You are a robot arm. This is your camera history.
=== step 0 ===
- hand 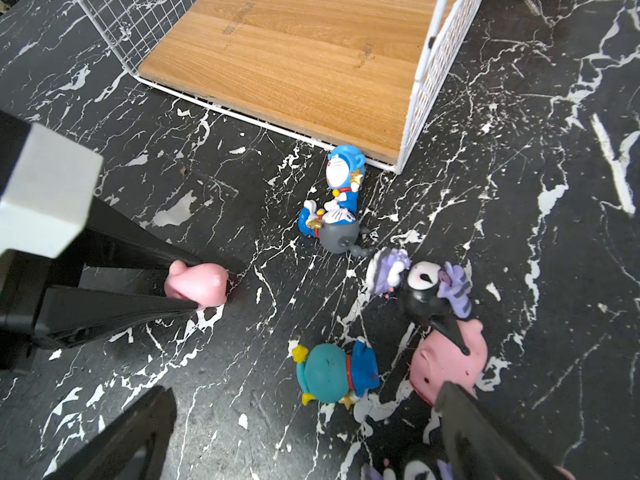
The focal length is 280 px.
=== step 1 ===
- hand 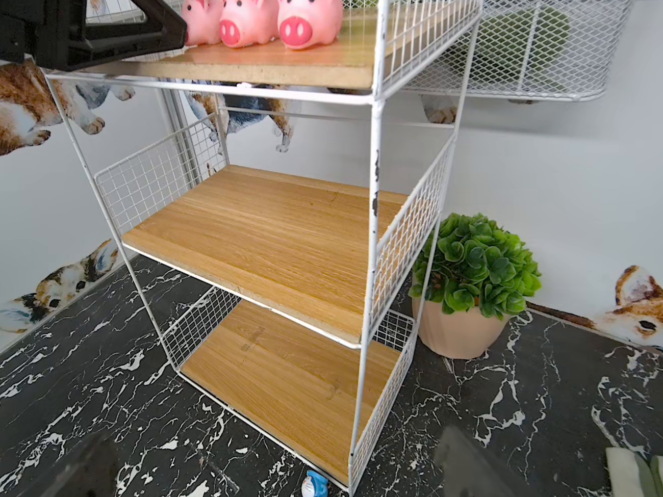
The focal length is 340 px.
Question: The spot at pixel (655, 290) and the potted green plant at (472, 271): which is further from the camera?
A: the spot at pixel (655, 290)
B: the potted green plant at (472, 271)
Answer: A: the spot at pixel (655, 290)

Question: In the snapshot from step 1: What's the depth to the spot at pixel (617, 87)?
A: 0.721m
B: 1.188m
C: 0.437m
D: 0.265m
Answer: C: 0.437m

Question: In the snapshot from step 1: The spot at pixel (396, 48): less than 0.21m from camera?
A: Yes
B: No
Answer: A: Yes

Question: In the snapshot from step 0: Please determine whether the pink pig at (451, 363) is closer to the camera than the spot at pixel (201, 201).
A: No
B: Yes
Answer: B: Yes

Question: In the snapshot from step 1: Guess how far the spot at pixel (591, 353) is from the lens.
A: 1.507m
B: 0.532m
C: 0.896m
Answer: B: 0.532m

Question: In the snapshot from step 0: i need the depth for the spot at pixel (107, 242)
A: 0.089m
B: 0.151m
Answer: B: 0.151m

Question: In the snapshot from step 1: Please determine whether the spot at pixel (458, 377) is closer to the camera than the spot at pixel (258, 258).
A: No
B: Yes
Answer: A: No

